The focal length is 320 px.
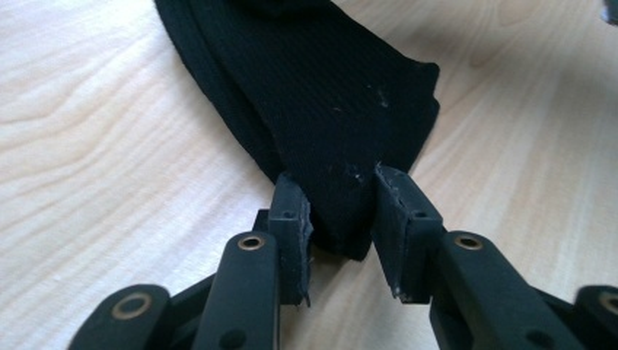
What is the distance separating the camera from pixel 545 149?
15.8 centimetres

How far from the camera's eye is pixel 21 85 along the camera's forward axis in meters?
0.124

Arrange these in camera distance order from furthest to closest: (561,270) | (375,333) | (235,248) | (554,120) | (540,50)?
1. (540,50)
2. (554,120)
3. (561,270)
4. (375,333)
5. (235,248)

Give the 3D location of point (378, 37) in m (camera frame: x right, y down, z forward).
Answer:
(0.036, -0.072, 0.165)

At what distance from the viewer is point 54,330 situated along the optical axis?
0.087m

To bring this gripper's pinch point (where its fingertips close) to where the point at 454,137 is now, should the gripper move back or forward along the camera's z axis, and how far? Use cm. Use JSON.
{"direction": "forward", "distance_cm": 3.7}

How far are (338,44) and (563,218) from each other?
0.127 metres

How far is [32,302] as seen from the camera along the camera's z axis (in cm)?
8.9

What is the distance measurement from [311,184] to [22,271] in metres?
0.089

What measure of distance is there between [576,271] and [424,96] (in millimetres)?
95

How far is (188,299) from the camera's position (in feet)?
0.201

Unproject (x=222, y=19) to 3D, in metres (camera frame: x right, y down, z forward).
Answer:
(-0.040, -0.071, 0.144)

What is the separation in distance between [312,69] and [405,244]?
0.085 metres

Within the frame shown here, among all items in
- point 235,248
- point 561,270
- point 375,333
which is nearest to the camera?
point 235,248

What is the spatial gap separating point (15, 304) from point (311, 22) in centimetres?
15.5

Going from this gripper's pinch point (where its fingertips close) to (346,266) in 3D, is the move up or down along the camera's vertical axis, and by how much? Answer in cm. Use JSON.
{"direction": "down", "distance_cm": 2.2}

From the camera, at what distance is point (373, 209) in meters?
0.094

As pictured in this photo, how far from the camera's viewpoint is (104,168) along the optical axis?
0.113 metres

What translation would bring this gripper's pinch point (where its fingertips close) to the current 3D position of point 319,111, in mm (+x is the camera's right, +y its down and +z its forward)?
(-6, -30, 0)

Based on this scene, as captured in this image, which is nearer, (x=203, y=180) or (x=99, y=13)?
(x=203, y=180)

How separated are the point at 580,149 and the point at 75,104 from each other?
9.33 inches

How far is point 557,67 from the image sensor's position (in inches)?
7.75

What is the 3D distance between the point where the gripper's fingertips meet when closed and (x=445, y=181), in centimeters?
5.5

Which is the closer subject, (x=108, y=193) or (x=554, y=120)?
(x=108, y=193)

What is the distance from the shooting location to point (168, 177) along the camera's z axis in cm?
11.6

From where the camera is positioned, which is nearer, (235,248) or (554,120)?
(235,248)

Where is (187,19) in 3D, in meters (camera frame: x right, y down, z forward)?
(-0.055, -0.070, 0.142)
